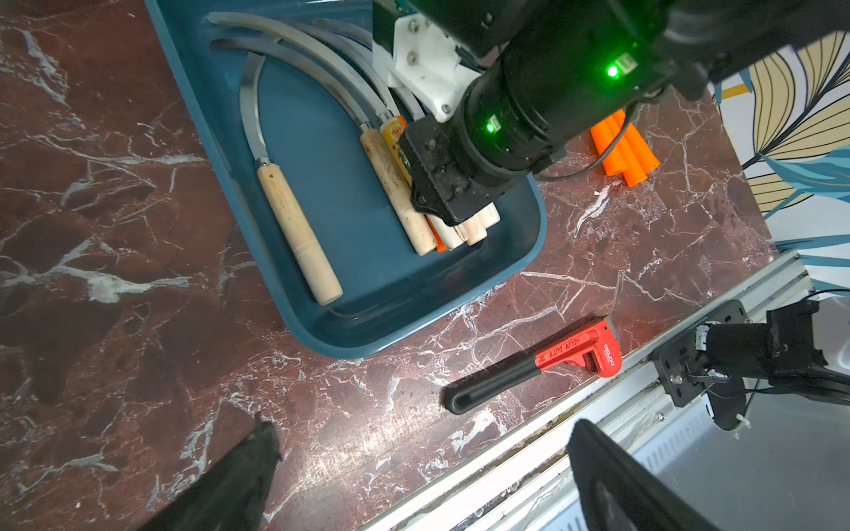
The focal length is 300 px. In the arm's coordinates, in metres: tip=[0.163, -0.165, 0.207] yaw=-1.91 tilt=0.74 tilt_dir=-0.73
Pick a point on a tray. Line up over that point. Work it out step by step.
Tray: at (382, 340)
Going straight down, the gripper lands at: (353, 365)
Error right in the image ~ 0.012 m
Error up in the image ~ 0.024 m
Image right, in the arm's axes = (cos(yaw), sin(yaw)) = (cos(-1.91), sin(-1.91)) = (-0.333, -0.943)
Image up, in the arm's axes = (-sin(yaw), cos(yaw)) = (0.943, -0.333)
Move = error right * image right + error up * image up = 0.012 * (-0.333, -0.943) + 0.024 * (0.943, -0.333) = (0.019, -0.019) m
Target = tip + move = (0.163, -0.165) + (0.019, -0.019) = (0.182, -0.184) m
Length of the move = sqrt(0.019**2 + (-0.019)**2) = 0.027 m
Already lined up (within 0.02 m)? 0.027 >= 0.02, so no
